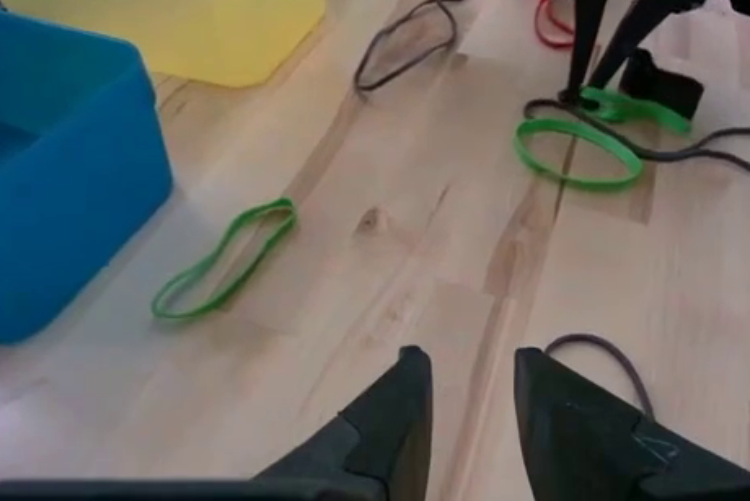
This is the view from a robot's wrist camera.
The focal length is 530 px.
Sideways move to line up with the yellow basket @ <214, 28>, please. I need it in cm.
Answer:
Approximately 12.1 centimeters left.
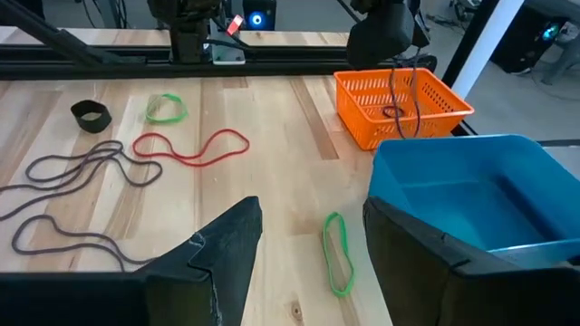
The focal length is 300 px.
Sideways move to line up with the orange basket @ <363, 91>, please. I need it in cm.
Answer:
Approximately 9.7 centimeters right.
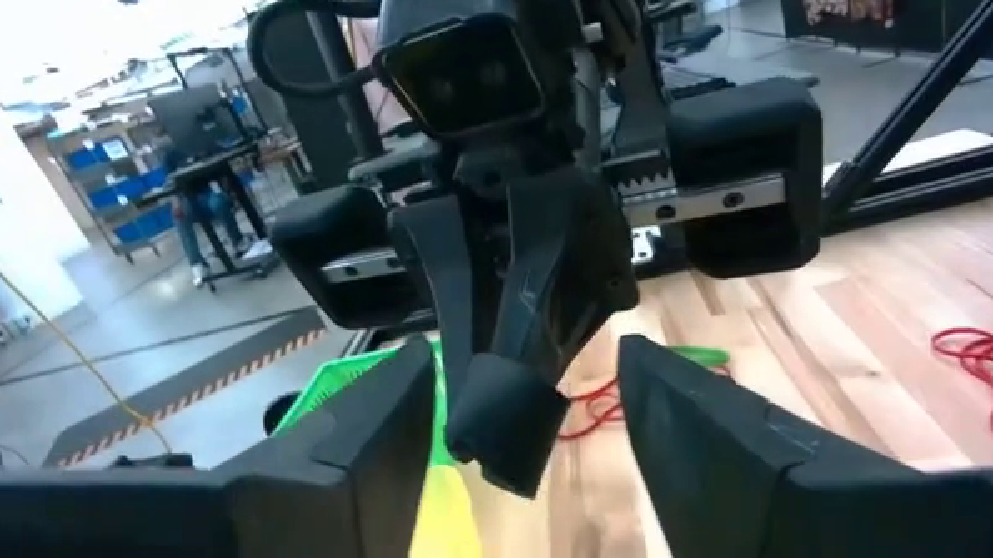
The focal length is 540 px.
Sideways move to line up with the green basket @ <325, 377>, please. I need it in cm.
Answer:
Approximately 15.5 centimeters left.
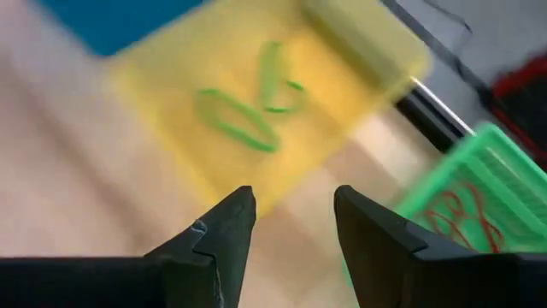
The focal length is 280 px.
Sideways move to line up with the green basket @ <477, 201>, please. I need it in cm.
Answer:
Approximately 16.3 centimeters right.
